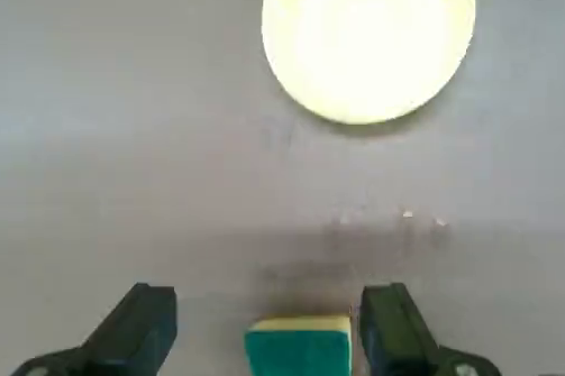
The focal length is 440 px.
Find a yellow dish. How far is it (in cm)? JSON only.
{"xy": [370, 16], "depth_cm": 28.3}
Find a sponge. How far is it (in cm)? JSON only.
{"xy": [300, 367], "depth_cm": 25.9}
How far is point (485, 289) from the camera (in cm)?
27.4
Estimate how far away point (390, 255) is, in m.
0.287
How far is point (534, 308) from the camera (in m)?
0.268
